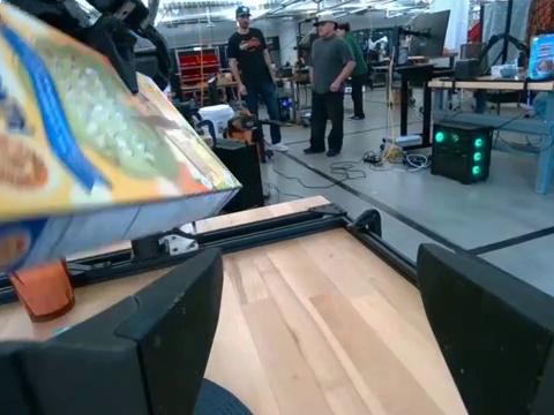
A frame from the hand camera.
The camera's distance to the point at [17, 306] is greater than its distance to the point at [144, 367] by 527 millimetres.
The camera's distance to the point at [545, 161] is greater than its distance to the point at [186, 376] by 2755 millimetres.
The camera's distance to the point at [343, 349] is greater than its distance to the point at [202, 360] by 338 millimetres.
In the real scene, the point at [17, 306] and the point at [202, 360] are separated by 645 millimetres, point to point.
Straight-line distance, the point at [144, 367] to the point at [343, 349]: 403 millimetres.
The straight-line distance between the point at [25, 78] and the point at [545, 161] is 3426 millimetres.
